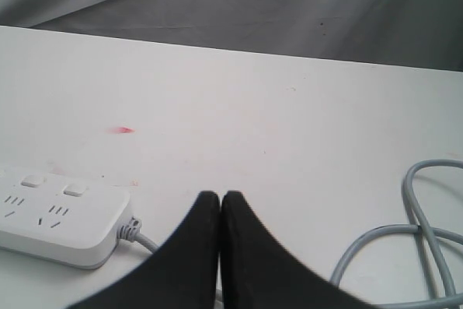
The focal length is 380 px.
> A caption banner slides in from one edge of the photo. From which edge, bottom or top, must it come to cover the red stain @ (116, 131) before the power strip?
top
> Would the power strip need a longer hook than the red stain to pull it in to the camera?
no
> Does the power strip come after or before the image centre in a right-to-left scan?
after
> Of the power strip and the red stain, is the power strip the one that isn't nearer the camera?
no
